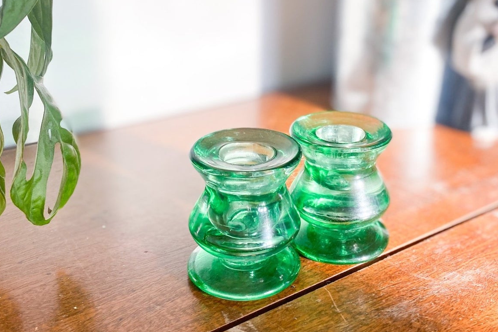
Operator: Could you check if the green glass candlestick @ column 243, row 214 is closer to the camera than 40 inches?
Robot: Yes
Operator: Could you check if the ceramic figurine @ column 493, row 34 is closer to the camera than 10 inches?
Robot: No
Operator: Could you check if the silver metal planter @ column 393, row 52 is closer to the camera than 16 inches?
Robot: No
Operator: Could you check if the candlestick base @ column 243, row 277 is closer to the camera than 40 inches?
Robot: Yes
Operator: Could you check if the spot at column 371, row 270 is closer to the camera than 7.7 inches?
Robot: No
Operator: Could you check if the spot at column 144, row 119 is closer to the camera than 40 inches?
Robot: Yes
